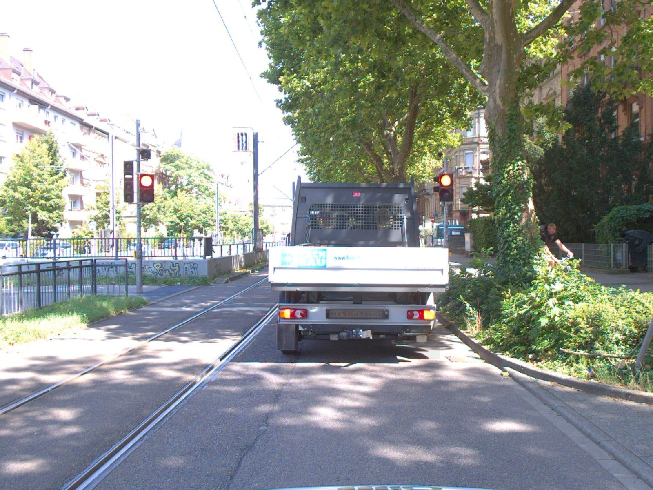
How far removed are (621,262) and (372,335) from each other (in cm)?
1739

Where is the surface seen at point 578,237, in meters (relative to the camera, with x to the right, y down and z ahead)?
(11.27, -0.32, 29.04)

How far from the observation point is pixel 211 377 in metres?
7.27

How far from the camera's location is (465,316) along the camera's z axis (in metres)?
11.0

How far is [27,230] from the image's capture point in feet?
188

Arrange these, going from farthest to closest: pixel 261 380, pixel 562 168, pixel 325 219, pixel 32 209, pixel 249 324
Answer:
pixel 32 209 > pixel 562 168 > pixel 249 324 > pixel 325 219 > pixel 261 380

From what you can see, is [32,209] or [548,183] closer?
[548,183]

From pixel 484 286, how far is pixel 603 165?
1776 cm

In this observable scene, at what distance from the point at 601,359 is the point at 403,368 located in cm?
221

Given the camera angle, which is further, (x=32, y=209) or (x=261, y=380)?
(x=32, y=209)

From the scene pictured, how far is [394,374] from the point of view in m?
7.51

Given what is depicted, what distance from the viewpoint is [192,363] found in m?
8.19

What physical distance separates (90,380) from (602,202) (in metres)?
24.8

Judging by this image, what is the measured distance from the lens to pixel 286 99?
31.3 meters

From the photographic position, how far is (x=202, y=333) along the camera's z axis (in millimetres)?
10740

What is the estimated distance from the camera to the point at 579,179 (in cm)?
2565

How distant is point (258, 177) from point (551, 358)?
101 ft

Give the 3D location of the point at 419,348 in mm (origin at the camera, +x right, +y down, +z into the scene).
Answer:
(1192, 1268, 8396)

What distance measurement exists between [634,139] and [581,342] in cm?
2457

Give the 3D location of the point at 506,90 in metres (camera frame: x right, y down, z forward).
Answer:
(3.37, -2.75, 12.21)

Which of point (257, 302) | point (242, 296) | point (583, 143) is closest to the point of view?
point (257, 302)

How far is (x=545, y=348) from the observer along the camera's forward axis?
25.0 ft

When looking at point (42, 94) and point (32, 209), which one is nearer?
point (32, 209)
